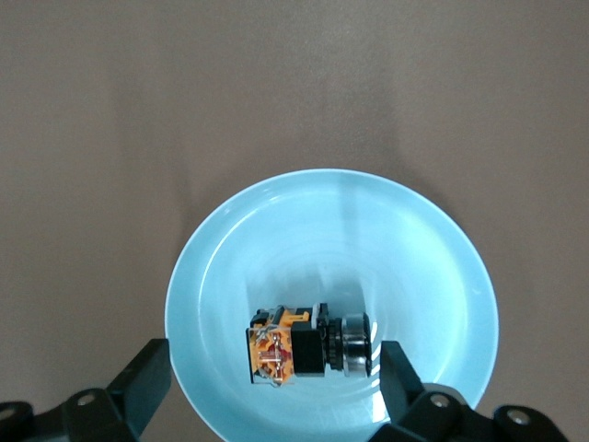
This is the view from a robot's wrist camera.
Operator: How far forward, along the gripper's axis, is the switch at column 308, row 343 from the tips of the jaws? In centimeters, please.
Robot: Roughly 2.5 centimeters
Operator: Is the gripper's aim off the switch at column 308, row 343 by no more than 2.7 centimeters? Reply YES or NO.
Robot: YES
